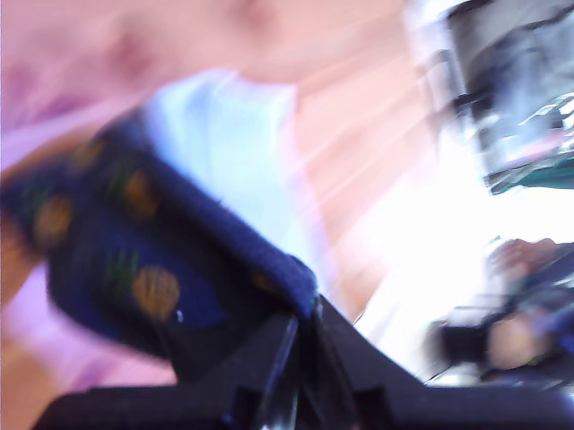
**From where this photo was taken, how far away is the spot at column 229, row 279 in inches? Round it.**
5 inches

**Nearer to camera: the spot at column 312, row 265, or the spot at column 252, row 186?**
the spot at column 252, row 186

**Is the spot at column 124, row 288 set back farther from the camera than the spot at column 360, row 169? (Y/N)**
N

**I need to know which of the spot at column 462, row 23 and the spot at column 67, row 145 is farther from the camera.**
the spot at column 462, row 23

